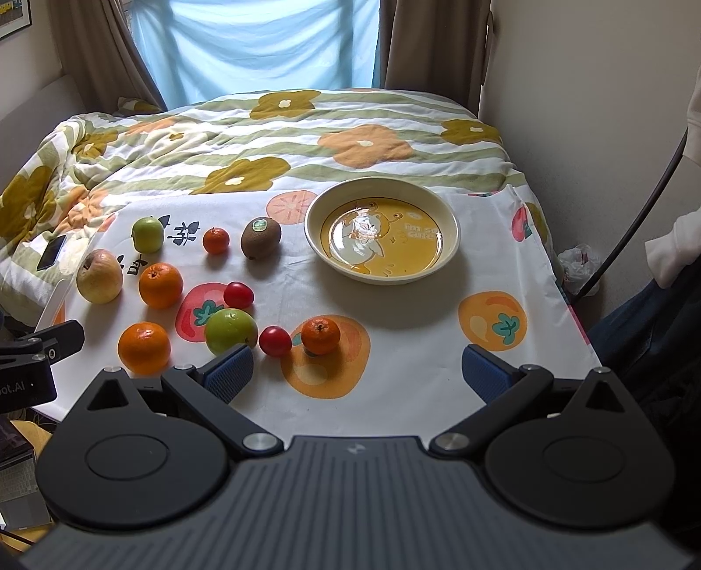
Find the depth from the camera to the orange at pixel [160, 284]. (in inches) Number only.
13.1
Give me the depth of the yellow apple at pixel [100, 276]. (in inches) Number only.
12.7
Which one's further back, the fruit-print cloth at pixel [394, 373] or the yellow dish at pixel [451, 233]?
yellow dish
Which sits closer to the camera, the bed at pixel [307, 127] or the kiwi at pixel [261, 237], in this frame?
kiwi
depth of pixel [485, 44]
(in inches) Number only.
45.1
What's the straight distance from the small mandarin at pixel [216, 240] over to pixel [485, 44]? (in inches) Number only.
57.6
